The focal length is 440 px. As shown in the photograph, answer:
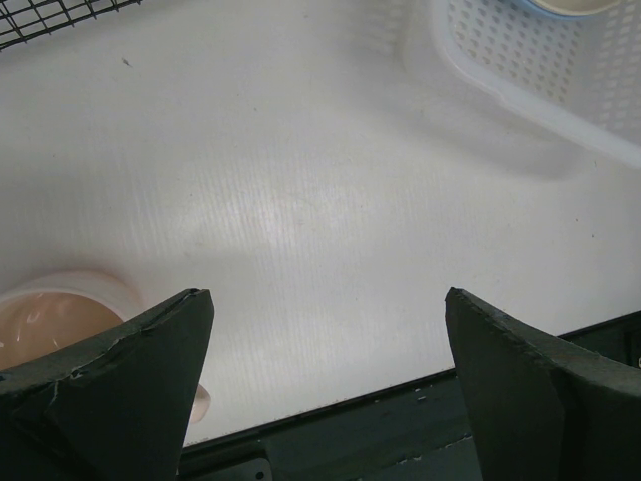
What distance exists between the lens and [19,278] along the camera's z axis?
277 mm

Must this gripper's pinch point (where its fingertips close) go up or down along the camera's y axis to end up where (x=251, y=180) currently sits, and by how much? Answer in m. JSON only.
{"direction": "up", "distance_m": 0.064}

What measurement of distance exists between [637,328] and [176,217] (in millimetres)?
491

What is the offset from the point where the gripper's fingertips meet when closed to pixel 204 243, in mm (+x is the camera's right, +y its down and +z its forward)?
(-85, -19, 164)

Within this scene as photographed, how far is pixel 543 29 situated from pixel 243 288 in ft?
1.19

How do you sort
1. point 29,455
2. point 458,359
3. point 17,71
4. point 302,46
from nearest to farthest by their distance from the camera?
point 29,455 → point 458,359 → point 17,71 → point 302,46

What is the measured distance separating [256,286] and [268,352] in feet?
0.17

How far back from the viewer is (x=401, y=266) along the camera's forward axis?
36.6 cm

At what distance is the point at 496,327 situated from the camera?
103 mm

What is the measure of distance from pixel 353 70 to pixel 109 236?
0.714ft

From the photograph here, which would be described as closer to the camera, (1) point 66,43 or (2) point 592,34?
(1) point 66,43

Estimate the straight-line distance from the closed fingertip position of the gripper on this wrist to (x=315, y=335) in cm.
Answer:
20.4

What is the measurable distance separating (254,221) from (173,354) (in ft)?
0.70

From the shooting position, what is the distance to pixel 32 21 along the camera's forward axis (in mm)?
271

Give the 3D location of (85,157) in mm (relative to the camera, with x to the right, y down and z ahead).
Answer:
(-153, -54, 285)

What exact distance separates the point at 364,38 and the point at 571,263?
29.8 cm

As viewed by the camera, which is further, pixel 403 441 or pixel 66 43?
pixel 403 441

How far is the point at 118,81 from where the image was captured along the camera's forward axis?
0.29m

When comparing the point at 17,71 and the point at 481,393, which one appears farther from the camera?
the point at 17,71

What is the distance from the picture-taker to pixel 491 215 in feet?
1.29

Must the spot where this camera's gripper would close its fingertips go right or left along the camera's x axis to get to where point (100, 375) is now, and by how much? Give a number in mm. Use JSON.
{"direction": "left", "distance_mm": 42}

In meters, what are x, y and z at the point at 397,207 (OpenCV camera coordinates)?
(0.064, -0.027, 0.362)

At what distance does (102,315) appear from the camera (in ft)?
0.95

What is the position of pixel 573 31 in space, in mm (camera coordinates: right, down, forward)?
(246, -203, 414)

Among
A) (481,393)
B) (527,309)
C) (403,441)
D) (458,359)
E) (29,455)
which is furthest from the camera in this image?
(527,309)

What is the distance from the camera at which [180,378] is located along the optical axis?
120mm

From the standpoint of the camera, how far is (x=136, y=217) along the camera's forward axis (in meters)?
0.30
